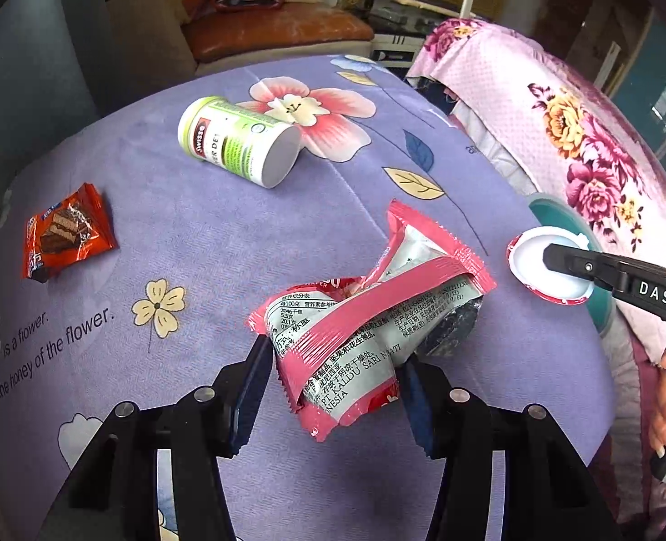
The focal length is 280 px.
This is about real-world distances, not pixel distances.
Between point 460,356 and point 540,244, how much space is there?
0.304 ft

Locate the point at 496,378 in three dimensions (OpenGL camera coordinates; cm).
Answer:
(11.1, -7.3, -15.6)

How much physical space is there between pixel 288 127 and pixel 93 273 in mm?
182

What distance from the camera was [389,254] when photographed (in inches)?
5.02

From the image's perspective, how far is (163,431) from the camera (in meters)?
0.06

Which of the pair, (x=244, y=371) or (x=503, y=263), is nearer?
(x=244, y=371)

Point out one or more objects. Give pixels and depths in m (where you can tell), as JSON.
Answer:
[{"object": "purple flowered cloth", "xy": [246, 249], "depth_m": 0.178}, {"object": "cup", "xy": [528, 259], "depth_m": 0.148}, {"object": "orange chocolate wrapper", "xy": [65, 236]}]

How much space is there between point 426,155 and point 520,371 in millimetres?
204

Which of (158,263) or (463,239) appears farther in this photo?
(463,239)

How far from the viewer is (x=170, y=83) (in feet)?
1.95

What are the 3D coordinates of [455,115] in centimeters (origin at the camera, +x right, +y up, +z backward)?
(31.2, 39.4, -58.4)

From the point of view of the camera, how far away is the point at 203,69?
0.62 m

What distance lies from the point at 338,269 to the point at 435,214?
3.67 inches

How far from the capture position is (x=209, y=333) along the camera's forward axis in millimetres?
151

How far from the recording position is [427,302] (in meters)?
0.10

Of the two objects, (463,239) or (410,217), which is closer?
(410,217)

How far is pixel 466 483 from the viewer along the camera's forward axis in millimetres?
44

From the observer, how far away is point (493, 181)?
0.783 feet
